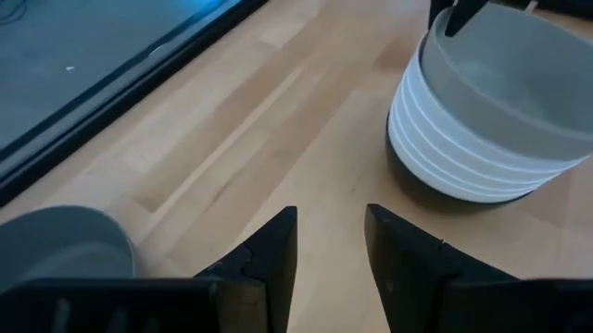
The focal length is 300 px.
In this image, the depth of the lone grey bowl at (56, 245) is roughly 11.1 in.
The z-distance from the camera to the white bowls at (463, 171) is 9.8 in.
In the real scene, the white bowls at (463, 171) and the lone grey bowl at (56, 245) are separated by 14.9 in, point to point.
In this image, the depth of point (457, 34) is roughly 10.5 in.
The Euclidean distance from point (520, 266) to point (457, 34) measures 9.1 in.
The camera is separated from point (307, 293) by 11.0 in.
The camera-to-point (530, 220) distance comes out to 12.5 in.
